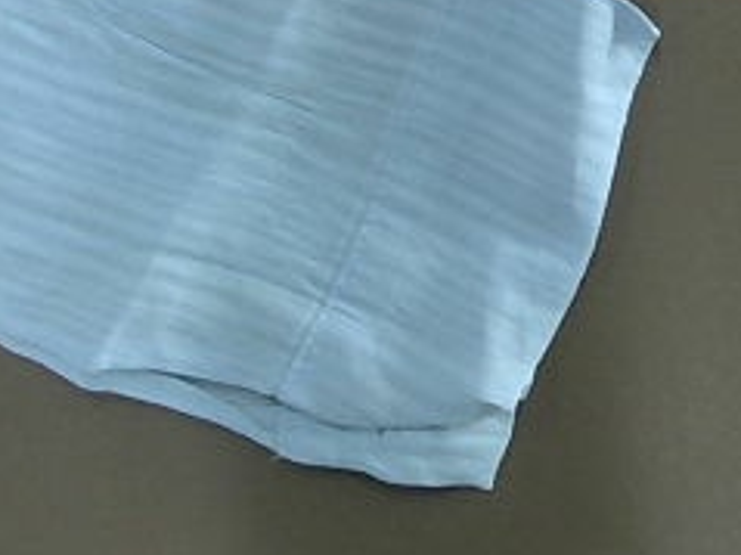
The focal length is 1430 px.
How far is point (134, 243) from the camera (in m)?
0.323
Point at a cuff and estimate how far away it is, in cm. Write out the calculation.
Pixel: (454, 184)
Edge pixels: (373, 186), (583, 270)
Apparent size = sqrt((583 - 373)^2 + (270 - 186)^2) = 226 px
Actual size: about 5.0 cm
Distance = focal length * actual size / apparent size = 1430 * 5.0 / 226 = 31.6 cm
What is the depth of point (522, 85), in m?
0.312
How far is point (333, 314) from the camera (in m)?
0.322
